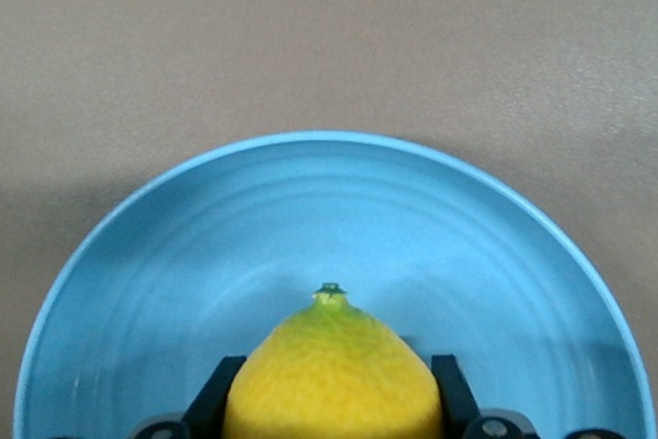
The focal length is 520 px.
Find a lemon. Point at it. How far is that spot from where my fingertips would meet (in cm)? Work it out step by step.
Where the fingertips would meet: at (340, 376), depth ~ 16.4 cm
Lemon: at (334, 409), depth ~ 11.3 cm
Ahead = object depth - fingertip depth = 11.3 - 16.4 = -5.1 cm
Right of the fingertips ~ 0.2 cm
Down from the fingertips ~ -1.1 cm
Distance = sqrt(ahead**2 + right**2 + down**2) = sqrt((-5.1)**2 + 0.2**2 + (-1.1)**2) = 5.2 cm
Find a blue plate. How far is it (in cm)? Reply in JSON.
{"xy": [226, 243], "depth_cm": 17.1}
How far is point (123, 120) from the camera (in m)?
0.182
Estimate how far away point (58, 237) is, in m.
0.186
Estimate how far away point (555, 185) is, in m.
0.175
